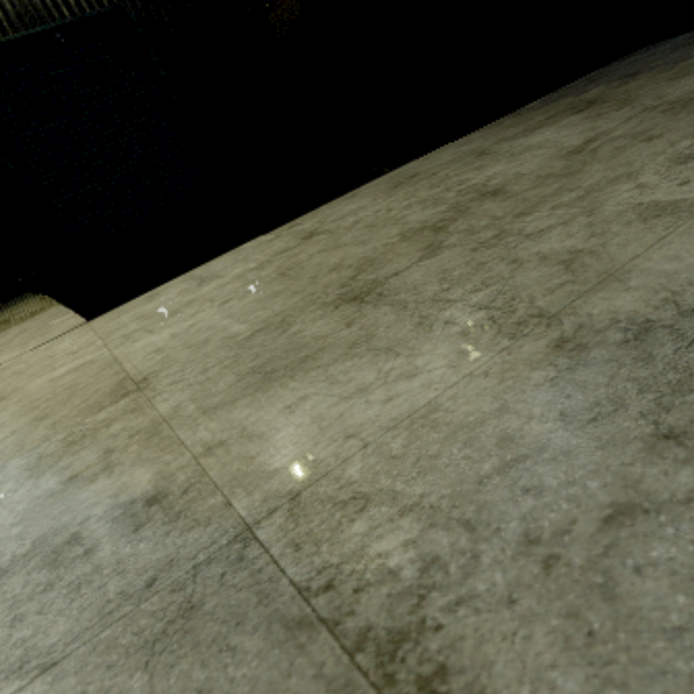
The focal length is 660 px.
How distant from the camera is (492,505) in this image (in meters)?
0.82

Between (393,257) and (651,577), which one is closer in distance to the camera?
(651,577)

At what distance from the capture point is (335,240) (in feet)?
10.7

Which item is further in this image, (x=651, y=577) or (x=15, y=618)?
(x=15, y=618)

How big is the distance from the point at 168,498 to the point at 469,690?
84 centimetres

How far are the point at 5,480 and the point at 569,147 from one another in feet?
7.99

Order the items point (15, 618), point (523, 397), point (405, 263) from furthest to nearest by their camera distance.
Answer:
point (405, 263) > point (15, 618) > point (523, 397)

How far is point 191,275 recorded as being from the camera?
4.45m

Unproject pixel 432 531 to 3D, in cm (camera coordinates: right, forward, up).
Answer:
(11, 83, -23)

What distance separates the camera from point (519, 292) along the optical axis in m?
1.45

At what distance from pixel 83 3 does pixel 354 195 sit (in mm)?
9671

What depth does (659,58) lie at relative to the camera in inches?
179

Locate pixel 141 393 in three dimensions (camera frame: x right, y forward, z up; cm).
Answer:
(-61, 215, -14)

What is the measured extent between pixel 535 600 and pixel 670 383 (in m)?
0.39

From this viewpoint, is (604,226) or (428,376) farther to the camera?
(604,226)

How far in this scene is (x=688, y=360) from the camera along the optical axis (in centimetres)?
89

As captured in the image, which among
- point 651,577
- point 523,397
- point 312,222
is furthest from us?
point 312,222

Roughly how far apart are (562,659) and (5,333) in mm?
6440

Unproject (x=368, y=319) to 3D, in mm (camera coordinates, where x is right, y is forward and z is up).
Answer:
(70, 1792, 77)

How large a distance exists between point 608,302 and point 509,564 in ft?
2.15

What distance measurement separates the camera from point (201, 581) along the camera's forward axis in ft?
3.25

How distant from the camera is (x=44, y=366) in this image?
3534mm

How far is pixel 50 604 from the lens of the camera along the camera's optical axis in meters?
1.15
